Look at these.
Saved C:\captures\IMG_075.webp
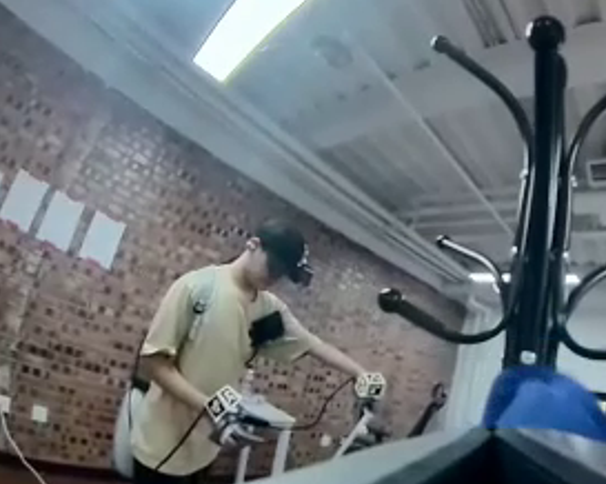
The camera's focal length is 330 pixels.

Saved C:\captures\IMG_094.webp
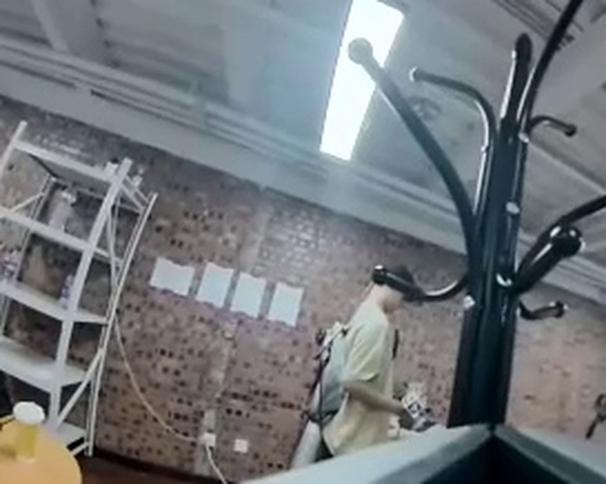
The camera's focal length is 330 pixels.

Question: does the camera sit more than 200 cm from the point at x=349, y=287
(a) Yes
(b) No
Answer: a

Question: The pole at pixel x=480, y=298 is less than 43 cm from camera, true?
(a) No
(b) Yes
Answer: b

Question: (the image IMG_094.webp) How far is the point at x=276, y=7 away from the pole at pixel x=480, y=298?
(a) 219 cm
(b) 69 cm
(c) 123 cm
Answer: a

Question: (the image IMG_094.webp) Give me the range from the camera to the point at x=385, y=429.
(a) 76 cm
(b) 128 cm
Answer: b

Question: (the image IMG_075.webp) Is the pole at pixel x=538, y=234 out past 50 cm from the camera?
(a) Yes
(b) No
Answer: b

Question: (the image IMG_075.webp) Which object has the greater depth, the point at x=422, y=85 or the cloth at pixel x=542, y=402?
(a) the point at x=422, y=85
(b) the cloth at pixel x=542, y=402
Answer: a

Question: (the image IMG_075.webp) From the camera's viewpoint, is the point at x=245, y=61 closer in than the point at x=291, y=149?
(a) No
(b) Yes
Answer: b

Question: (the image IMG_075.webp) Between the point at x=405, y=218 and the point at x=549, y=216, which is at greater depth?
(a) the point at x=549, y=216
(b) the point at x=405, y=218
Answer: b

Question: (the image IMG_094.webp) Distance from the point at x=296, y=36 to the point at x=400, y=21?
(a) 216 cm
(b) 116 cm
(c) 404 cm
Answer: b

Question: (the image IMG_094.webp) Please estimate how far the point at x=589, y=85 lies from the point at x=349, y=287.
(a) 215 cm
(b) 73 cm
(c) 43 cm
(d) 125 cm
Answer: a

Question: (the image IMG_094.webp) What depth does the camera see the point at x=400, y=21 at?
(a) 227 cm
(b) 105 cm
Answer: b

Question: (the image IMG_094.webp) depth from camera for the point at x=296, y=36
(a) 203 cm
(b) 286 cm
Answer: a

